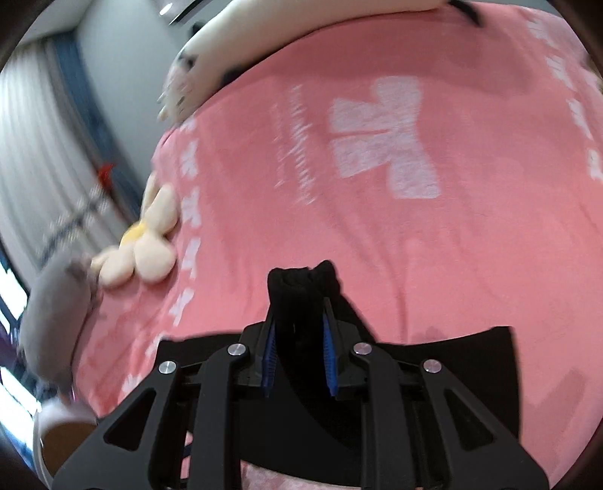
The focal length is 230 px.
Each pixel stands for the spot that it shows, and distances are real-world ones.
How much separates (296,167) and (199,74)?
0.453 m

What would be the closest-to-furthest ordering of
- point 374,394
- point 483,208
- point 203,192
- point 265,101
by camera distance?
point 374,394, point 483,208, point 265,101, point 203,192

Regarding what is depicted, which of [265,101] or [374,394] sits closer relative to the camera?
[374,394]

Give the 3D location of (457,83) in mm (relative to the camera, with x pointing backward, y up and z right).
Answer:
(-311, 344, 336)

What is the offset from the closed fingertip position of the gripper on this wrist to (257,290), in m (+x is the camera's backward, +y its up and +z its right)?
(-0.353, -0.059, -0.091)

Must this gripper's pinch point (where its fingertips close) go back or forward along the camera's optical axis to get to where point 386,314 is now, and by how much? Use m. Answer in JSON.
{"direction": "forward", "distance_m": 0.200}

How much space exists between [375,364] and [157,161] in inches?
36.64

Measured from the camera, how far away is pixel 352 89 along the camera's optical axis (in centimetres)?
41.6

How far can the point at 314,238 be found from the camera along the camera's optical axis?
0.470 m

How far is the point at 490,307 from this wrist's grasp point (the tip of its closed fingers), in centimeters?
26.3

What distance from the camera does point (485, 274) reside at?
9.90 inches

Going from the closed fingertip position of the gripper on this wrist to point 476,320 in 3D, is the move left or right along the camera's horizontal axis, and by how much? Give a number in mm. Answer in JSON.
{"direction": "right", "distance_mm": 223}

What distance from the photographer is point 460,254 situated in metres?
0.306

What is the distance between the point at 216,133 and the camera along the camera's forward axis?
56.3 cm

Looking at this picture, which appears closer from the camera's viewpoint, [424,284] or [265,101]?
[424,284]

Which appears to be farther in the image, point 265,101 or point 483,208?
point 265,101

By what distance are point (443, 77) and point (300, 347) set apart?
1.823 ft

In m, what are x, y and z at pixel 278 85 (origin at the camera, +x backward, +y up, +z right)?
(-0.471, 0.397, -0.052)

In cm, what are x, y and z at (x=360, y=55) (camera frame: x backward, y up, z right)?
(-38.2, 43.5, 14.0)

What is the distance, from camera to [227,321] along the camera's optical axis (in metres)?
0.453

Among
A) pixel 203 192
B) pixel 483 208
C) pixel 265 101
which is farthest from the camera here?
pixel 203 192

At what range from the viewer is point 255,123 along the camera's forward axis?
1.682 ft

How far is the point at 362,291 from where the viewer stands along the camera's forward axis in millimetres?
380

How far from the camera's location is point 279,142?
1.636 feet

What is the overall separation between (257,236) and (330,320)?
0.446 metres

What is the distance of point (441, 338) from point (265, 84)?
2.115 ft

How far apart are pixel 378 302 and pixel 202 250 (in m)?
0.486
